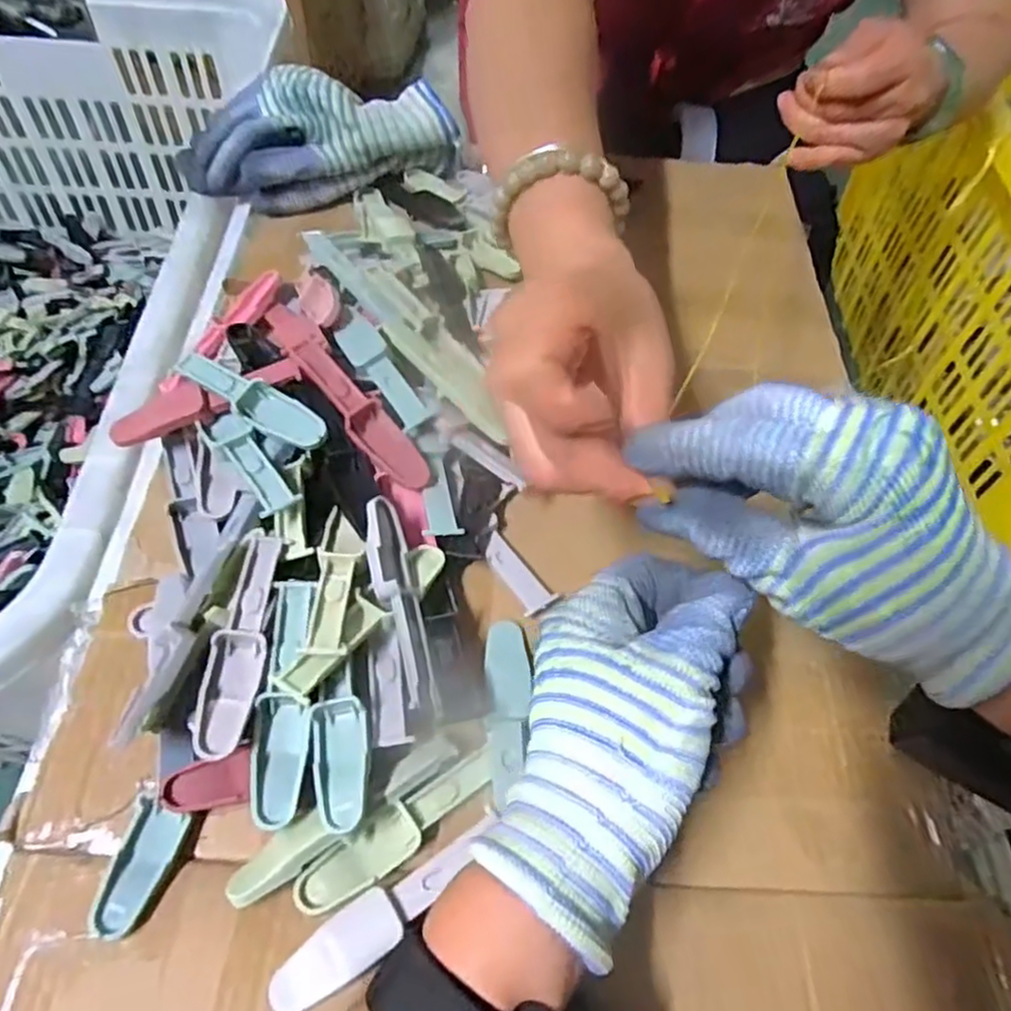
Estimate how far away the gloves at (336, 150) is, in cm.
53.4
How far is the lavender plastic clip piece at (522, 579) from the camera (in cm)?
37.4
